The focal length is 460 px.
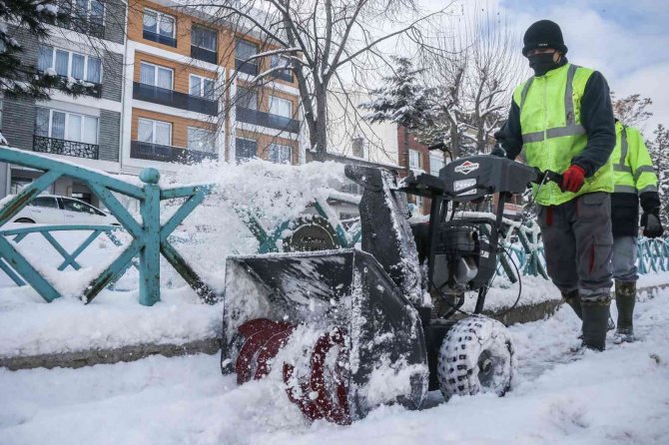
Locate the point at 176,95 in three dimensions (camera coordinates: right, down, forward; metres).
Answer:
(-8.20, -6.59, 23.66)

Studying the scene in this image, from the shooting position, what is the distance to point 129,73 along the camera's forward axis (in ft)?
73.4

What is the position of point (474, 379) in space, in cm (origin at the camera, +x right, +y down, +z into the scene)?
(58, 65, 189)

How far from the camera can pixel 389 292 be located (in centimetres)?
173

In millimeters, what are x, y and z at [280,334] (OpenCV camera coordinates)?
(-252, 520, 2115)

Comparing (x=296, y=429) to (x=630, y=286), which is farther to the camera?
(x=630, y=286)

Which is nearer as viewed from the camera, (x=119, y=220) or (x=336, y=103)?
(x=119, y=220)

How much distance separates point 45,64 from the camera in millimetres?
20438

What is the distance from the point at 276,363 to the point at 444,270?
2.86 feet

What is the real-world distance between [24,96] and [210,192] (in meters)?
8.69

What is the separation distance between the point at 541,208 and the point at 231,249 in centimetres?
223

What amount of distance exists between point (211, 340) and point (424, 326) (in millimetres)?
1252

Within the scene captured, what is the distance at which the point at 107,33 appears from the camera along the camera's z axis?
21469 millimetres

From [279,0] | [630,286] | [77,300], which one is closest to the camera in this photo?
[77,300]

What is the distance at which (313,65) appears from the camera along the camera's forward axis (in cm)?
985

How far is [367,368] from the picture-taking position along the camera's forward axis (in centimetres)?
164

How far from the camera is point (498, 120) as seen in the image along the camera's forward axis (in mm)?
18656

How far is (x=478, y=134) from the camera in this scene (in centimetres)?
1841

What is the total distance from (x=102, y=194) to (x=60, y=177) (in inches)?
8.7

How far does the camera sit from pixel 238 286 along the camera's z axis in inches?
93.3

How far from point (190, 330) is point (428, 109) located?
23.0m

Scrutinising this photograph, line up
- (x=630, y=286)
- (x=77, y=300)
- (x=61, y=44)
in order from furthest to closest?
(x=61, y=44) > (x=630, y=286) > (x=77, y=300)

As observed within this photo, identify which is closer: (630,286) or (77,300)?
(77,300)
